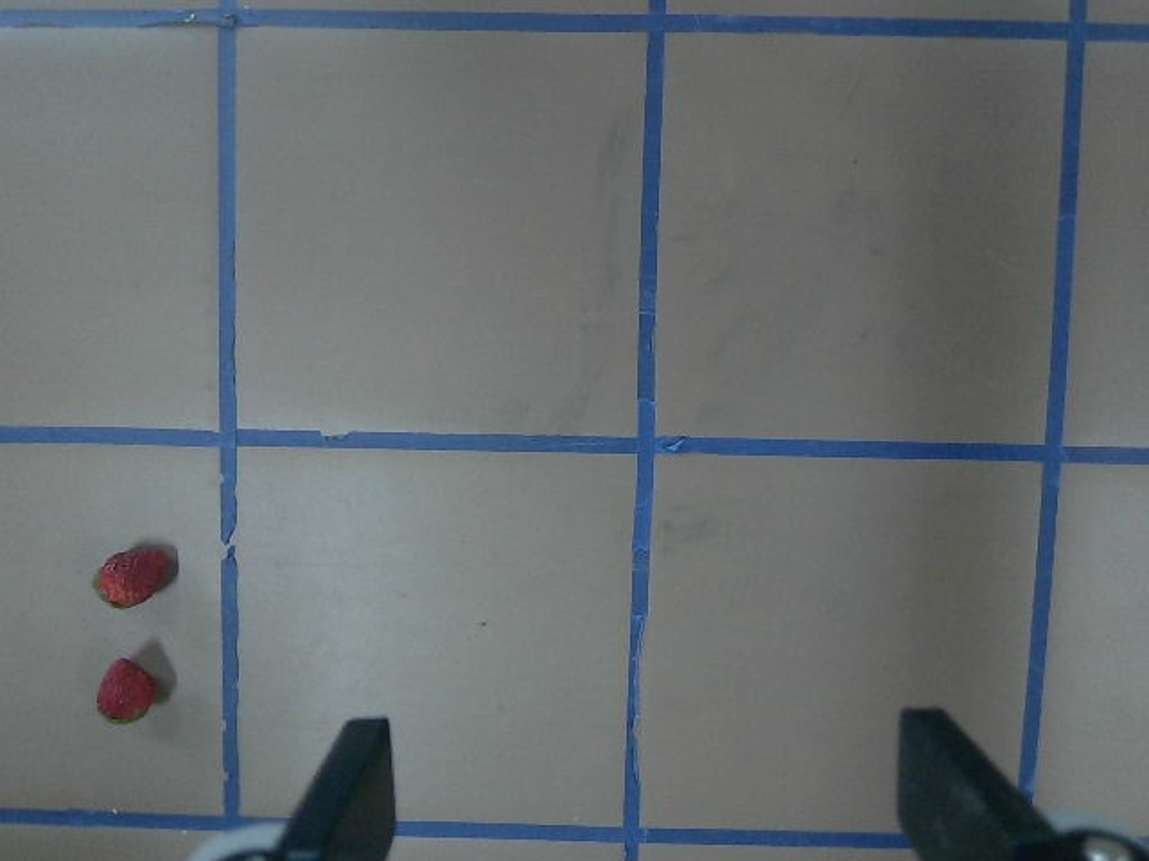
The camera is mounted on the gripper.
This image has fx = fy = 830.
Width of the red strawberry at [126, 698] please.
About 3.0cm.
